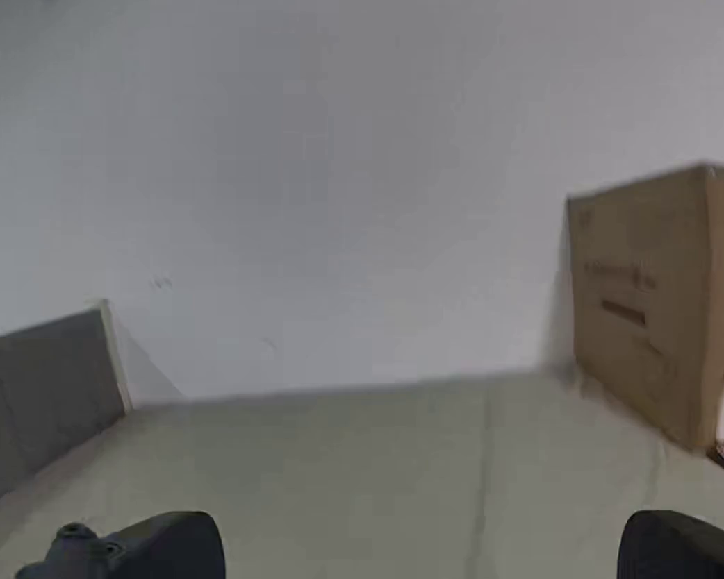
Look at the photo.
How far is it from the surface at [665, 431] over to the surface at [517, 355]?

approx. 21.4 in

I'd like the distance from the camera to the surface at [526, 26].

approx. 39.0 in

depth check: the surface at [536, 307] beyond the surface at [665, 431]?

yes

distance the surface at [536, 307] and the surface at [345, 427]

approx. 25.5 in

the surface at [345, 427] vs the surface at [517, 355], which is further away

the surface at [517, 355]

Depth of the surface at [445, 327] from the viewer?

approx. 43.7 in

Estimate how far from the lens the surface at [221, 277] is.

approx. 45.7 in

